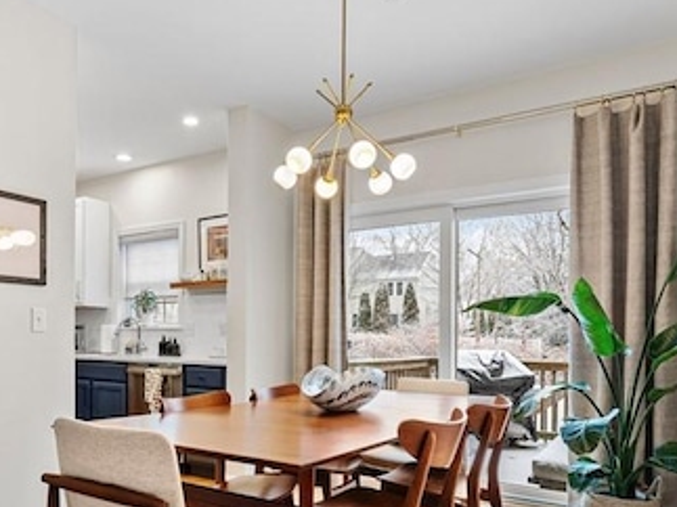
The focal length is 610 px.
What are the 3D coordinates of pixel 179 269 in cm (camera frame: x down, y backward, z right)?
(15, -538, -145)

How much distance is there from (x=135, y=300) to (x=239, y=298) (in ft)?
6.40

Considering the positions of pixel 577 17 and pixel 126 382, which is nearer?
pixel 577 17

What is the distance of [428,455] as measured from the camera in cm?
169

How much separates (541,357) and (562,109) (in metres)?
1.47

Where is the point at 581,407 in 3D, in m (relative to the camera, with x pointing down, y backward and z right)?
(0.85, -3.43, 1.29)

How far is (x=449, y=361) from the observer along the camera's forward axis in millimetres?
4098

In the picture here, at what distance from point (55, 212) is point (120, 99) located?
55.1 inches

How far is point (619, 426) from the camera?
3.12 meters

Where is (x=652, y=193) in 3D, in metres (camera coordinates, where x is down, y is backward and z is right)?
(-0.29, -3.48, 1.61)

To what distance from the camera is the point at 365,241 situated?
4566 mm

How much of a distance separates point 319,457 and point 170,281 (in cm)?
428

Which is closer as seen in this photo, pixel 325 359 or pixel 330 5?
pixel 330 5

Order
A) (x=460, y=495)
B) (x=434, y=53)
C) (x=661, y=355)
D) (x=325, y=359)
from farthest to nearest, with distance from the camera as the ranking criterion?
(x=325, y=359), (x=434, y=53), (x=661, y=355), (x=460, y=495)

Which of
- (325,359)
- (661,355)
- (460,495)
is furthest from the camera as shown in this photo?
(325,359)

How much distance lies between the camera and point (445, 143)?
4.20 m

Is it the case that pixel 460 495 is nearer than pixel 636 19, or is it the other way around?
pixel 460 495

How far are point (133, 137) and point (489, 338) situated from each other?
3.10 meters

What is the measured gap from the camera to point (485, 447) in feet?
6.75

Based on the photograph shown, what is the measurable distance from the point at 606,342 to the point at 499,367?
3.88ft

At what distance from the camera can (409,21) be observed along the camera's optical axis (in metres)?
3.24

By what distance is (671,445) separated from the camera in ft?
9.48

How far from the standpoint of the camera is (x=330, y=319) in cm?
429
